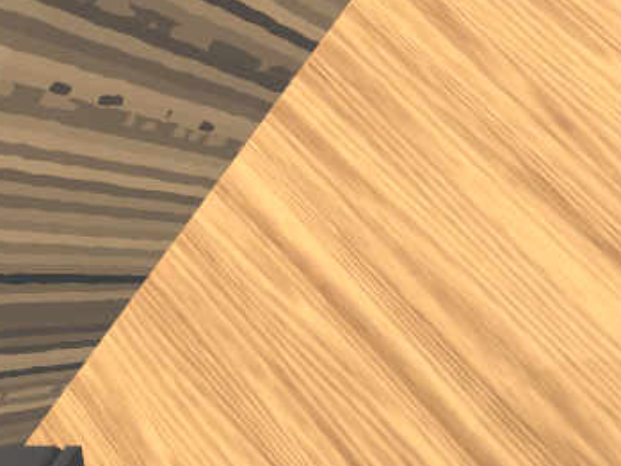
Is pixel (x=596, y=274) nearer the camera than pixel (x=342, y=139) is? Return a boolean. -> True
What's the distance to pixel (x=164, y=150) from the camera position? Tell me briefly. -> It's 877 mm away.
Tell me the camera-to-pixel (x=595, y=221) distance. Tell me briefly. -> Approximately 232 mm.
